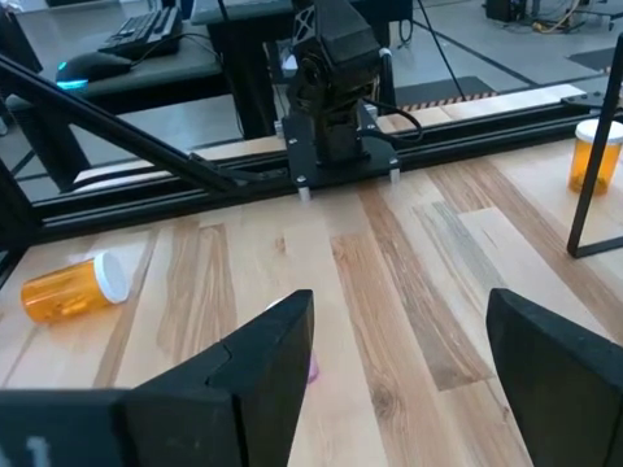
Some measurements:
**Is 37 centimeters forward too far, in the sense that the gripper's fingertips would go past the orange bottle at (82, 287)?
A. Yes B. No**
A. Yes

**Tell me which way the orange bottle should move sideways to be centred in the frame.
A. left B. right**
B. right

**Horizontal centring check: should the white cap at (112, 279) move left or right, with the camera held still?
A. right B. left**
A. right

